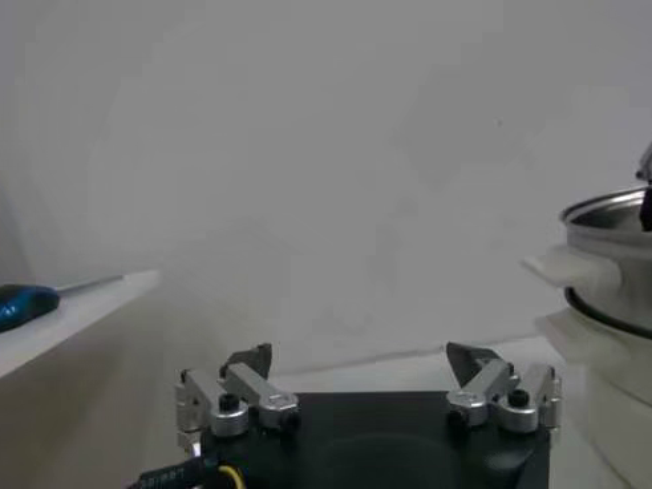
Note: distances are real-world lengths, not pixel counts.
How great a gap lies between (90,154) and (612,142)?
75.3 centimetres

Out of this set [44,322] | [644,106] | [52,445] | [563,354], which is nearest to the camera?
[563,354]

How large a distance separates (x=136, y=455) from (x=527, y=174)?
0.764 meters

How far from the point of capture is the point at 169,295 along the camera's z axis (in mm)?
679

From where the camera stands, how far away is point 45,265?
0.683m

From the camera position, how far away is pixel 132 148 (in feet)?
2.119

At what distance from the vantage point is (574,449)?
15.58 inches

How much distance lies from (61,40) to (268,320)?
1.652 feet

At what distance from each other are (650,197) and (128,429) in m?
0.782

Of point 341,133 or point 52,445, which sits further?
point 52,445

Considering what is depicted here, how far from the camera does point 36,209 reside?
2.199 feet

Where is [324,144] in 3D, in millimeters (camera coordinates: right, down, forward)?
(-2, -144, 627)

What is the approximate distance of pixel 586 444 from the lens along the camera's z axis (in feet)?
1.313

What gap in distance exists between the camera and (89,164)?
2.145ft

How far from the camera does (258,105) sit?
62.5 cm

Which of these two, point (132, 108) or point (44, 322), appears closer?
point (44, 322)

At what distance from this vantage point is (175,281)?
2.210 feet

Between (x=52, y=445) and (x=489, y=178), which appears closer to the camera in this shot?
(x=489, y=178)

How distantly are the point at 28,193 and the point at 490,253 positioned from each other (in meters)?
0.700

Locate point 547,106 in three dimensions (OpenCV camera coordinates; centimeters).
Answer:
(30.9, -19.2, 59.8)

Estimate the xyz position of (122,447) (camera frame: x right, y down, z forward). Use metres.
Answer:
(-0.339, 0.337, 0.728)

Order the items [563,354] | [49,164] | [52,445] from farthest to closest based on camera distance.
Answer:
[52,445] → [49,164] → [563,354]

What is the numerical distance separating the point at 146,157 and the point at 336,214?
11.46 inches
